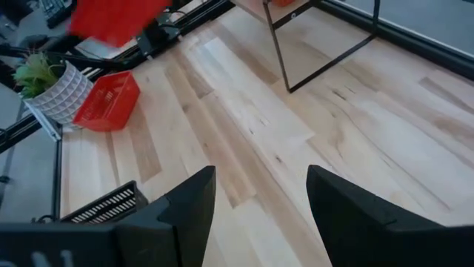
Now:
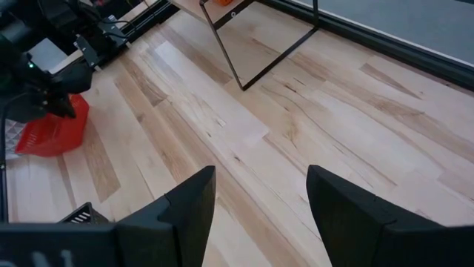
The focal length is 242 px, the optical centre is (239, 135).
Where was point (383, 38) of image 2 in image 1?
[449, 52]
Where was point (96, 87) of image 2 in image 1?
[147, 74]
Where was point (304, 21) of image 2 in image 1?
[360, 28]
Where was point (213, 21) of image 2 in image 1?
[273, 20]
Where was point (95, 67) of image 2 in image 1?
[148, 56]
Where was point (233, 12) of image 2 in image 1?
[294, 14]
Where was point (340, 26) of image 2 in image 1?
[400, 36]
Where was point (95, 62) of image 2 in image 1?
[149, 52]
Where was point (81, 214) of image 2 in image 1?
[125, 191]
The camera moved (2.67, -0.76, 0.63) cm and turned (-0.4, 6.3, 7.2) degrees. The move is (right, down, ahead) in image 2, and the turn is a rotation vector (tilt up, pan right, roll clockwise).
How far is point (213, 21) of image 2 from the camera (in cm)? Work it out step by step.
Match in image 1: (273, 20)
Lens distortion: small
Without the rotation = (273, 20) rotated by (0.4, -6.3, -7.2) degrees = (232, 17)
Disparity in x = 232 - 213 = 19 px
Pixels from centre = 232 - 239 = -7 px
Depth = (focal length × move right - pixels from centre × move ahead) / disparity = (242 × 2.67 - (-7) × 0.63) / 19 = (646.14 - (-4.41)) / 19 = 650.55 / 19 = 34.2 cm
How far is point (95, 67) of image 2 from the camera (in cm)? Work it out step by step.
Match in image 1: (148, 56)
Lens distortion: small
Without the rotation = (148, 56) rotated by (0.4, -6.3, -7.2) degrees = (106, 64)
Disparity in x = 106 - 95 = 11 px
Pixels from centre = 106 - 239 = -133 px
Depth = (focal length × move right - pixels from centre × move ahead) / disparity = (242 × 2.67 - (-133) × 0.63) / 11 = (646.14 - (-83.79)) / 11 = 729.93 / 11 = 66.4 cm
